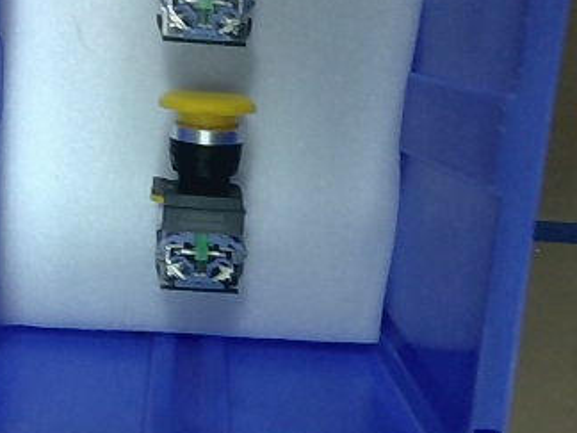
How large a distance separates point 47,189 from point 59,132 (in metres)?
0.025

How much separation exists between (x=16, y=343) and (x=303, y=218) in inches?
5.24

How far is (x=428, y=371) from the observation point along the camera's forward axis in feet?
1.008

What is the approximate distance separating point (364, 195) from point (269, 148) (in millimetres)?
45

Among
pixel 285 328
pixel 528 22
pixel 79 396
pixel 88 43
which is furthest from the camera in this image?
pixel 285 328

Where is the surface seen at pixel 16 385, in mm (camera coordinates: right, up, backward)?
(-104, -65, -308)

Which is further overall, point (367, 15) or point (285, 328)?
point (285, 328)

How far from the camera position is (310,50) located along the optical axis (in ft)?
1.128

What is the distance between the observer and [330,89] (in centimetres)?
34.8

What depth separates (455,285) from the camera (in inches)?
11.28

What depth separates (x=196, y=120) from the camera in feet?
1.050

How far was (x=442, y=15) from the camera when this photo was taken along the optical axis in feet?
1.034

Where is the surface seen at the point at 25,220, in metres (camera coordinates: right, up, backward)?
(-0.112, -0.002, -0.344)

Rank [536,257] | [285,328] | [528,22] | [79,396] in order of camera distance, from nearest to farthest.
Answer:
[528,22]
[79,396]
[285,328]
[536,257]

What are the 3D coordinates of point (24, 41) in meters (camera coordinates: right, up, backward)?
(-0.108, 0.071, -0.329)

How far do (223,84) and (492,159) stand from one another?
12.9 centimetres

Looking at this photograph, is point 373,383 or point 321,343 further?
point 321,343

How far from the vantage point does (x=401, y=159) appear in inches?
13.98

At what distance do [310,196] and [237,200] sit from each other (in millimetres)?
43

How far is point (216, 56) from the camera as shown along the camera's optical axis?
33.9cm

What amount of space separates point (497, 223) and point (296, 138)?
0.387 feet

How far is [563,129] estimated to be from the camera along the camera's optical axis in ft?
1.288
